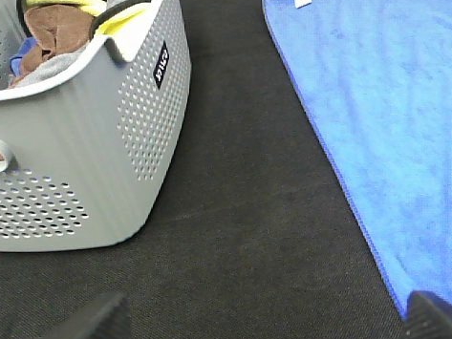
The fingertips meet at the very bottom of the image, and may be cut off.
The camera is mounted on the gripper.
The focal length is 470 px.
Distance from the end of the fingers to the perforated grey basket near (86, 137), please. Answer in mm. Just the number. 256
